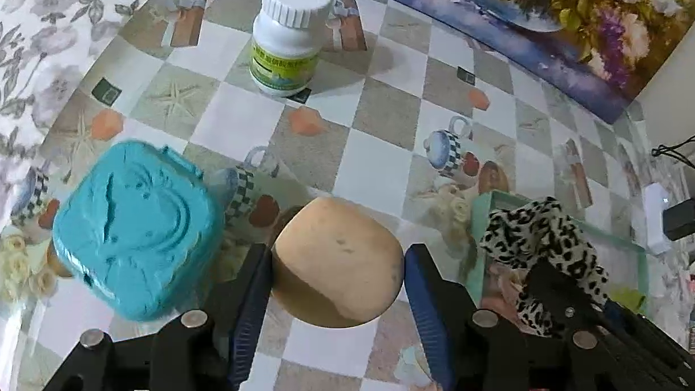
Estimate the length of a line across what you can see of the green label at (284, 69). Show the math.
Actual span: about 5.2 cm
Edge pixels: (250, 62), (312, 75)
Span in the image = sqrt((312 - 250)^2 + (75 - 62)^2) = 63 px
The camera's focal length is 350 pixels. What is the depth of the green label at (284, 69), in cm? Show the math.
Distance = focal length * actual span / span in the image = 350 * 5.2 / 63 = 28.9 cm
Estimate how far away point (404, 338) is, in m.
0.241
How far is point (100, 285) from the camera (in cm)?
13.2
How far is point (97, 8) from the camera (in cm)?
29.9
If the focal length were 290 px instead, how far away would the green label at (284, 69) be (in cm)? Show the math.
Distance = focal length * actual span / span in the image = 290 * 5.2 / 63 = 23.9 cm
